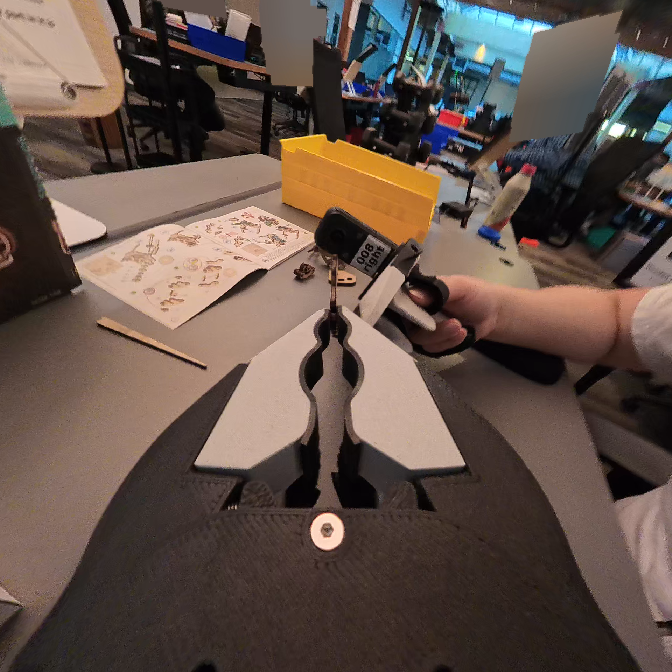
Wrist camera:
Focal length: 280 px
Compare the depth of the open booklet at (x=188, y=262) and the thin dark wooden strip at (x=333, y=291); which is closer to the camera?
The thin dark wooden strip is in front.

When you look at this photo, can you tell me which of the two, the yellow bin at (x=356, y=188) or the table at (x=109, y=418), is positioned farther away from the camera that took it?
It would be the yellow bin.

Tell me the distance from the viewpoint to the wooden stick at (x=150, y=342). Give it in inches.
The camera is 9.5in from the wooden stick at (x=150, y=342).

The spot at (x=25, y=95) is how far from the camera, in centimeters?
It's 22.0cm away.

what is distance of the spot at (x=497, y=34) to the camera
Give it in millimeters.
Maybe 4719mm.

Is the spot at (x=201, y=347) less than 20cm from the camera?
no

